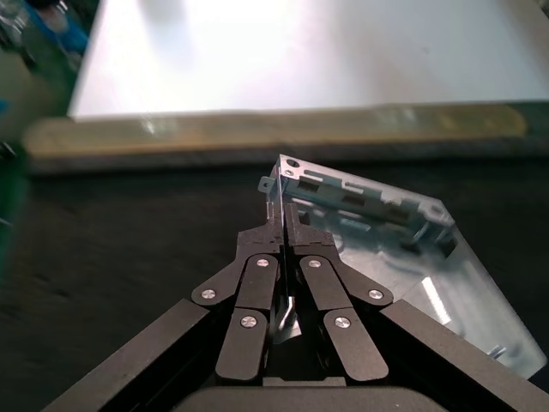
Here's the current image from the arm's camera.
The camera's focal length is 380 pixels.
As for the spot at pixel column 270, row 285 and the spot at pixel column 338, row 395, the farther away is the spot at pixel column 270, row 285.
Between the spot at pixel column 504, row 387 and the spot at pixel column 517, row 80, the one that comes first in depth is the spot at pixel column 504, row 387.
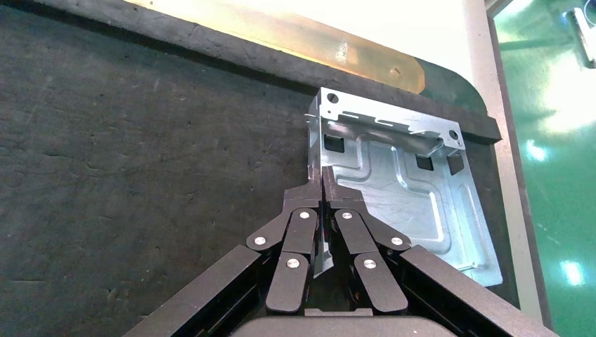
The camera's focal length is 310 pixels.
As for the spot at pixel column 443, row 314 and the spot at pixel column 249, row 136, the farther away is the spot at pixel column 249, row 136.
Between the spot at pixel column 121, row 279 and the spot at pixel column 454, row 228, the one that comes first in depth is the spot at pixel column 121, row 279.
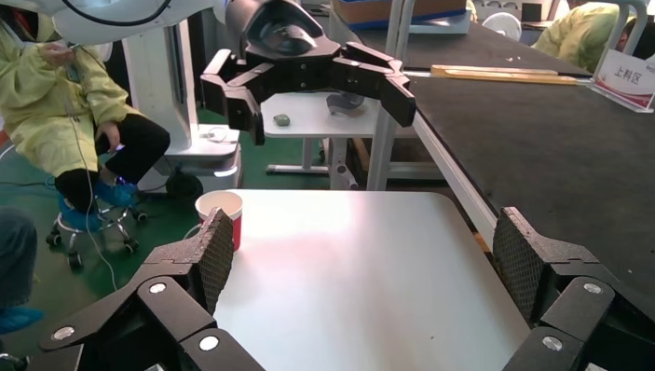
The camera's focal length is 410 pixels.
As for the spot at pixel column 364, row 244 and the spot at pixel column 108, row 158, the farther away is the spot at pixel column 108, row 158.
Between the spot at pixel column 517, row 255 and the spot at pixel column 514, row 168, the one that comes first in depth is the spot at pixel column 517, row 255.
